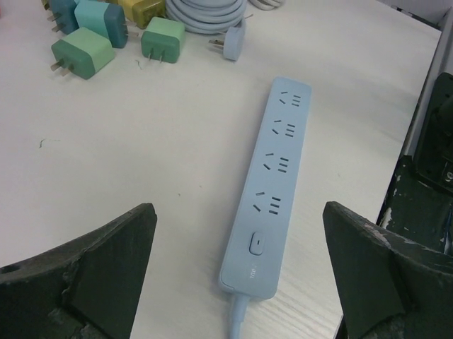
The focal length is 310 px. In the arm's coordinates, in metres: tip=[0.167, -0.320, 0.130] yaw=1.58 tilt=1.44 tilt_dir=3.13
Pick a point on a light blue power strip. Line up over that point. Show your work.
Light blue power strip: at (250, 273)
Going straight down, the gripper lands at: (222, 261)
Offset right in the picture: about 0.021 m
Offset up in the picture: about -0.008 m
Picture right, in the arm's axes = (cos(yaw), sin(yaw)) = (cos(1.58), sin(1.58)) = (-0.009, 1.000)
Picture up, in the arm's axes = (-sin(yaw), cos(yaw)) = (-1.000, -0.009)
Move = offset right * picture right + offset up * picture up = 0.021 * (-0.009, 1.000) + (-0.008) * (-1.000, -0.009) = (0.008, 0.021) m
Target = tip + move = (0.167, -0.320) + (0.008, 0.021) = (0.175, -0.299) m
Length of the move = sqrt(0.008^2 + 0.021^2) = 0.022 m
Lined up before the move (within 0.02 m)? 0.022 >= 0.02, so no
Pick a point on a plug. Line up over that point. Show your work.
Plug: at (83, 51)
Going straight down, the gripper lands at: (222, 261)
Offset right in the picture: about -0.148 m
Offset up in the picture: about 0.205 m
Picture right, in the arm's axes = (cos(yaw), sin(yaw)) = (cos(1.58), sin(1.58)) = (-0.009, 1.000)
Picture up, in the arm's axes = (-sin(yaw), cos(yaw)) = (-1.000, -0.009)
Move = offset right * picture right + offset up * picture up = -0.148 * (-0.009, 1.000) + 0.205 * (-1.000, -0.009) = (-0.204, -0.150) m
Target = tip + move = (0.167, -0.320) + (-0.204, -0.150) = (-0.037, -0.470) m
Length of the move = sqrt((-0.204)^2 + (-0.150)^2) = 0.253 m
Lined up before the move (within 0.02 m)? 0.253 >= 0.02, so no
